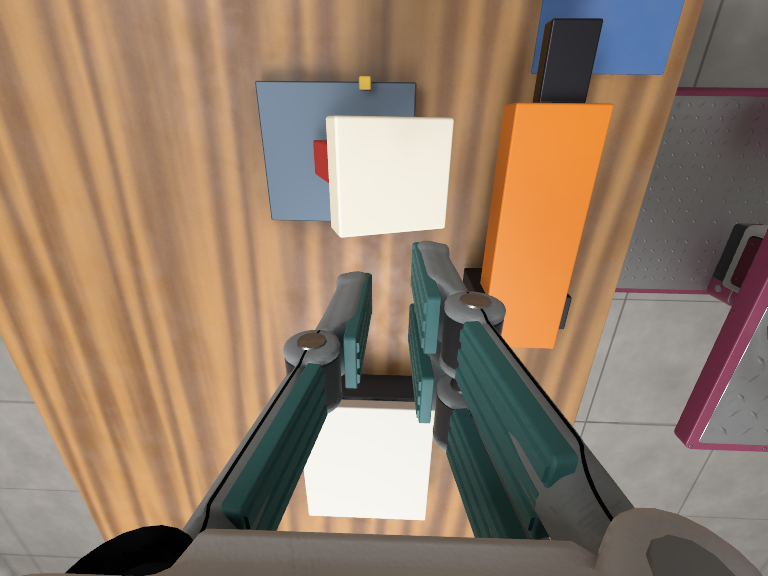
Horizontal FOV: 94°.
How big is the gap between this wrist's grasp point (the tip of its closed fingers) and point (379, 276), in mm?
332

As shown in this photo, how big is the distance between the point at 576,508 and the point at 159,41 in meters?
0.490

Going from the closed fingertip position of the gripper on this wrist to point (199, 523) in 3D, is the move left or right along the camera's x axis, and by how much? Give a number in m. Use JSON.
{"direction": "left", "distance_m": 0.031}

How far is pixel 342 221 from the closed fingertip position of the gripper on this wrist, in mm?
122

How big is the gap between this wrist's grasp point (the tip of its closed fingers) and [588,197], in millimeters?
283

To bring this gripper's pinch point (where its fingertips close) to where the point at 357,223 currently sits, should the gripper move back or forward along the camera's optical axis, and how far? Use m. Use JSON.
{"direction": "forward", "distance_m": 0.110}

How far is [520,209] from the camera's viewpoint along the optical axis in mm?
333

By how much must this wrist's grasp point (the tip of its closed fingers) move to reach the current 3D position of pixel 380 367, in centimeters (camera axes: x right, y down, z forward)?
(-0.7, 10.5, 39.1)

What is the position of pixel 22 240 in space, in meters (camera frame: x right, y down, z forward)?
(-0.460, -0.060, 0.458)

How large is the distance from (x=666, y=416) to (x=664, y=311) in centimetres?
53.8

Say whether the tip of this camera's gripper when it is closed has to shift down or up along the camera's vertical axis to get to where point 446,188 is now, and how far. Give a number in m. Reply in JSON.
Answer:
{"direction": "up", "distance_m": 0.079}

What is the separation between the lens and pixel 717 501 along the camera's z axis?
176.4 centimetres

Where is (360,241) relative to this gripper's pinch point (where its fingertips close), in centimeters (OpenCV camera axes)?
(-3.1, -6.7, 31.3)

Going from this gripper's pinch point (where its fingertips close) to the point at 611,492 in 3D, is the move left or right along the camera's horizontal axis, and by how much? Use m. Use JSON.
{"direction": "right", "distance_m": 0.028}

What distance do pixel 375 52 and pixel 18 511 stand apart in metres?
2.978

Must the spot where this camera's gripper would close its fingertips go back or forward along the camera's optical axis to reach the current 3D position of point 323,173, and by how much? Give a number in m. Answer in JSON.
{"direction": "forward", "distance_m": 0.205}

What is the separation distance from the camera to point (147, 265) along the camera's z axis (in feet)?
1.530

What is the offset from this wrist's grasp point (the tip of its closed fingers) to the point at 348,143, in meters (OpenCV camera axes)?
(-0.024, -0.097, 0.088)

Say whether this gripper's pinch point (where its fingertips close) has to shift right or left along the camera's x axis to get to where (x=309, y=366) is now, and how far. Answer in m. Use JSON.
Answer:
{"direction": "left", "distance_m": 0.020}

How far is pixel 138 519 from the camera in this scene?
0.688m
